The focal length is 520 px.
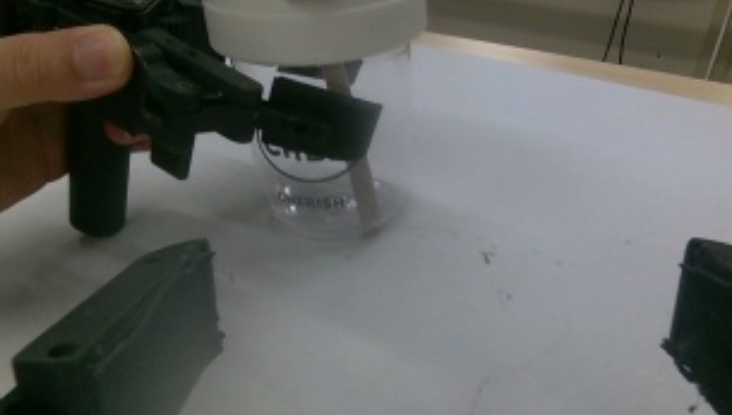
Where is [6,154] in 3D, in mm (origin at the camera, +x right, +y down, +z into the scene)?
(-134, -19, 203)

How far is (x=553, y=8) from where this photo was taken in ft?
4.533

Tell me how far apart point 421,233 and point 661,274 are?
0.100 meters

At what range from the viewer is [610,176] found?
26.3 centimetres

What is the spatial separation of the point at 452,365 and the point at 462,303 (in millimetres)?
30

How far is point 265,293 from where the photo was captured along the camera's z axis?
0.209 metres

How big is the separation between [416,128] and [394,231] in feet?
0.347

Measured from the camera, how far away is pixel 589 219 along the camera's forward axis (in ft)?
0.770

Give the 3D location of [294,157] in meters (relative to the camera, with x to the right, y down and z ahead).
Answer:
(-0.027, -0.019, 0.200)

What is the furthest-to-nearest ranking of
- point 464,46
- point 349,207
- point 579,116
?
point 464,46, point 579,116, point 349,207

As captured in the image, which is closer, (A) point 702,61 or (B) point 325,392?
(B) point 325,392

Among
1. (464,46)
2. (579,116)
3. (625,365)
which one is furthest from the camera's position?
(464,46)

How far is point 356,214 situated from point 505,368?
9.0cm

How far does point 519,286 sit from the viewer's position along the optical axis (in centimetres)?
20.2

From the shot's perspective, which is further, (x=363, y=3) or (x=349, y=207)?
(x=349, y=207)

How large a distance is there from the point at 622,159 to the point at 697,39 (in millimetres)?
1247

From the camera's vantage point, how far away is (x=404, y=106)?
0.695ft

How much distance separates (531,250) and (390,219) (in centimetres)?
6.5

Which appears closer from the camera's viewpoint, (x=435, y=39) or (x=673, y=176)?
(x=673, y=176)

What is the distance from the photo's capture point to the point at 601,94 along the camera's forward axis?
1.139ft

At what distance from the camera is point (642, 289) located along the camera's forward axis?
0.640 ft

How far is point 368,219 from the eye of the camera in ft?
0.751

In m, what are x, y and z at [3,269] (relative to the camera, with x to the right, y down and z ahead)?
(-0.156, 0.027, 0.232)
